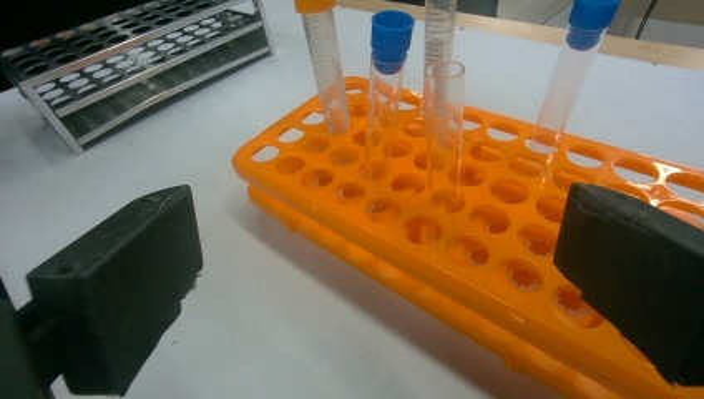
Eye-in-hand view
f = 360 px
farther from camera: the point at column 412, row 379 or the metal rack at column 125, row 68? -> the metal rack at column 125, row 68
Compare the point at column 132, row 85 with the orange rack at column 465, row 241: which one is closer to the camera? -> the orange rack at column 465, row 241
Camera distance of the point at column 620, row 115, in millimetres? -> ~288 millimetres
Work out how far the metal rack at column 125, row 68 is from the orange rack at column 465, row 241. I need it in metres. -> ~0.363 metres
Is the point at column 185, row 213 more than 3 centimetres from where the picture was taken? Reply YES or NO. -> YES
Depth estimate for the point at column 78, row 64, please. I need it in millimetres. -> ~308 millimetres
